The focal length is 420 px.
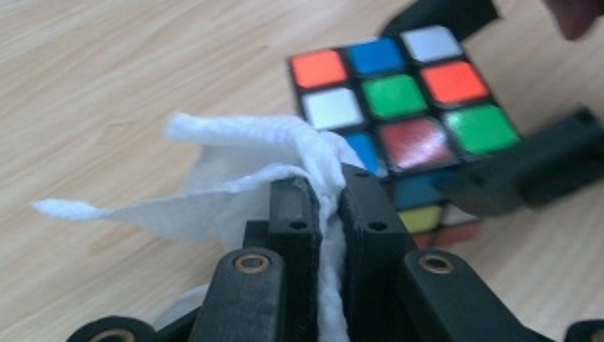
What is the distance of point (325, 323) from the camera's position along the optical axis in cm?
7.6

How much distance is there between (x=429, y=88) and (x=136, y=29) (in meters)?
0.21

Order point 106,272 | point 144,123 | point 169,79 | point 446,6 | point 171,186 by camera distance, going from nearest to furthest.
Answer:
point 446,6 → point 106,272 → point 171,186 → point 144,123 → point 169,79

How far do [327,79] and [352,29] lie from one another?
144mm

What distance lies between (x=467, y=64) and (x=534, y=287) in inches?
3.60

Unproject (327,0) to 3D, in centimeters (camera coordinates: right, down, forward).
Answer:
(1.7, -11.4, 28.3)

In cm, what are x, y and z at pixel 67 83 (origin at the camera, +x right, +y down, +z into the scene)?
(-13.9, -5.2, 24.0)

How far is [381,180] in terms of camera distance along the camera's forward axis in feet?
0.38

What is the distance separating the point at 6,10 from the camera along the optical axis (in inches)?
11.36

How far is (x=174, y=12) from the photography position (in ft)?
0.92

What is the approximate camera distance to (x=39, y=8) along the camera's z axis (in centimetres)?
28.9

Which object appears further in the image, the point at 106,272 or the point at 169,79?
the point at 169,79

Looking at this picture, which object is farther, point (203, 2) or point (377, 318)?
point (203, 2)

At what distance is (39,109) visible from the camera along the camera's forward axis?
0.742 ft

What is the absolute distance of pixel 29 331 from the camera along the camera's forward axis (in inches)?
6.00

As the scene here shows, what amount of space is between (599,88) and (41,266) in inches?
11.24

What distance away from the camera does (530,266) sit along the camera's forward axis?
16.7 centimetres
